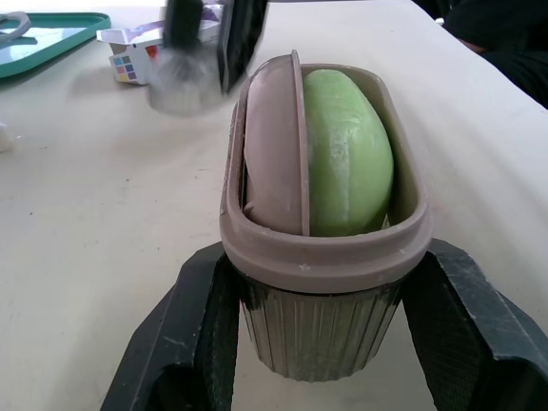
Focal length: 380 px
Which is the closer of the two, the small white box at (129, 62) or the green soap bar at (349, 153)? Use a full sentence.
Of the two, the small white box at (129, 62) and the green soap bar at (349, 153), the one nearest the camera is the green soap bar.
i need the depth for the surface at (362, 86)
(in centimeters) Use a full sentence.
The range from the camera to the surface at (362, 86) is 9.3 cm.
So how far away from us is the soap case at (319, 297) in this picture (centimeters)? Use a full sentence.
The soap case at (319, 297) appears at a camera distance of 6.6 cm.
